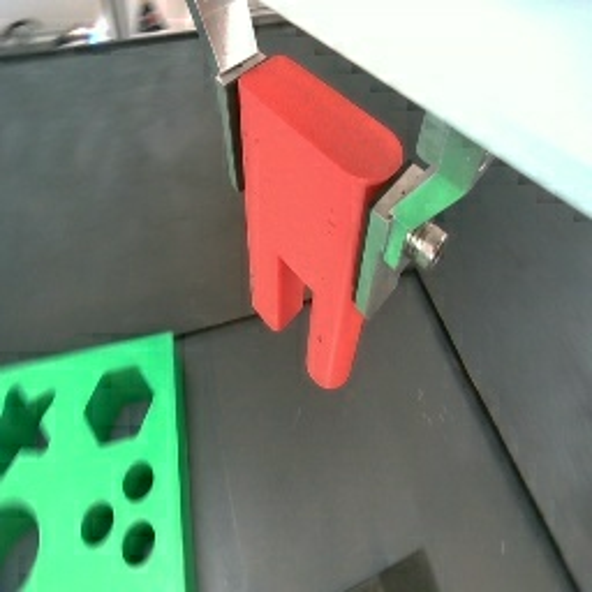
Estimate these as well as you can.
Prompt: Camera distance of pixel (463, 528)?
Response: 30.5 centimetres.

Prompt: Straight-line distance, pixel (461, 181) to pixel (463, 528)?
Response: 29.3 centimetres.

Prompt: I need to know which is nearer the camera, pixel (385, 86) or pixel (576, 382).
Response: Pixel (576, 382).

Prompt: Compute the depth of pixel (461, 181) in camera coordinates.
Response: 9.0 centimetres.

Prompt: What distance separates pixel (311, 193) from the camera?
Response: 12.2 centimetres.

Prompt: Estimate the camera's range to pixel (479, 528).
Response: 30.5 centimetres.

